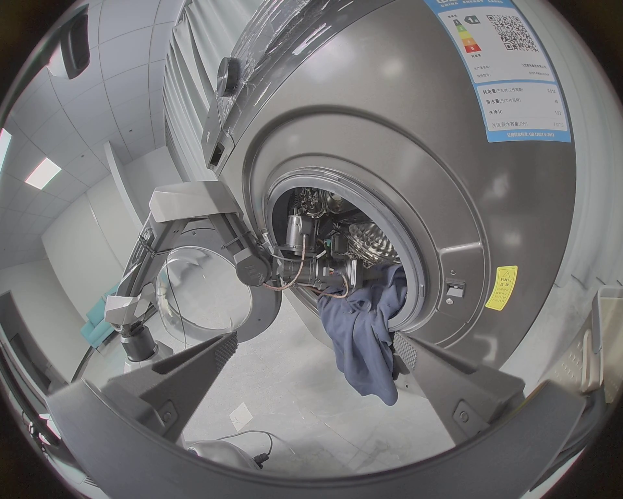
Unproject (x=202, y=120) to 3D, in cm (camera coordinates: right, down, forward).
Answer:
(-88.6, -104.0, 99.6)

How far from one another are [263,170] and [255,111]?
0.101m

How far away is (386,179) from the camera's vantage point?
0.141 meters

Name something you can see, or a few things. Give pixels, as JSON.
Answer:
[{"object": "garment", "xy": [363, 338]}]

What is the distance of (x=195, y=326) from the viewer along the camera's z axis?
0.466 m

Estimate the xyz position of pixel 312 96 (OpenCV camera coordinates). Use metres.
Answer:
(0.001, -0.141, 0.123)

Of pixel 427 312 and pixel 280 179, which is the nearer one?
pixel 427 312

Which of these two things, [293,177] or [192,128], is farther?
[192,128]

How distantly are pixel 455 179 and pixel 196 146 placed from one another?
6.417 ft

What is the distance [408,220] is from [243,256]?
0.236 metres

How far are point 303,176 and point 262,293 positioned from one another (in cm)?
34.7

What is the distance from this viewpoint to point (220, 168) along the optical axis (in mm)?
355

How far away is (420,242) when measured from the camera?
152mm

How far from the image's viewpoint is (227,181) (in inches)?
14.45

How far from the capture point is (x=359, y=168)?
0.154 metres

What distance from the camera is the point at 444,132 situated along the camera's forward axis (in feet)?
0.266

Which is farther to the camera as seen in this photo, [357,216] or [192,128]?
[192,128]

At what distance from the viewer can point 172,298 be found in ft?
1.368
